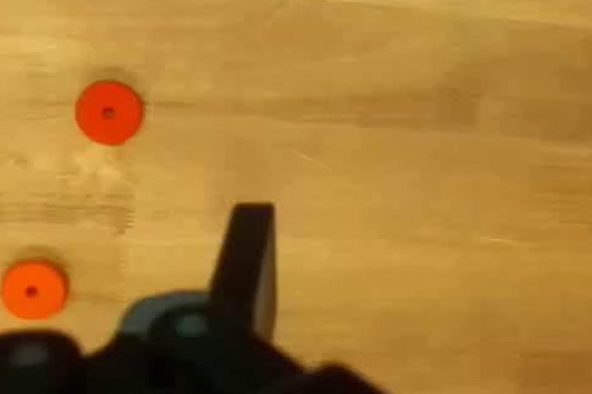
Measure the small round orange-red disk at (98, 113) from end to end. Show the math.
Real size ≈ 3.7 cm
Edge pixels: (75, 113), (142, 113)
Apparent size = 142 - 75 = 67 px
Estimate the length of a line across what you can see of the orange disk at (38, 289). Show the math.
Real size ≈ 3.6 cm
Edge pixels: (1, 289), (67, 289)
Apparent size = 67 - 1 = 66 px
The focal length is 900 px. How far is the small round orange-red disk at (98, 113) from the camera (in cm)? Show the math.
Distance = focal length · real size / apparent size = 900 · 3.7 / 67 = 49.7 cm
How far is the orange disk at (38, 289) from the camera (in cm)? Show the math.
Distance = focal length · real size / apparent size = 900 · 3.6 / 66 = 49.1 cm
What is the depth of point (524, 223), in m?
0.604
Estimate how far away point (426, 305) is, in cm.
60.1
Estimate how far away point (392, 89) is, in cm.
56.2
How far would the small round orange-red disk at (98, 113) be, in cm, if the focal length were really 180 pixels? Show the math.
Distance = focal length · real size / apparent size = 180 · 3.7 / 67 = 9.9 cm
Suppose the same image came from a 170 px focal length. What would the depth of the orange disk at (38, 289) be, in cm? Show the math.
Distance = focal length · real size / apparent size = 170 · 3.6 / 66 = 9.3 cm
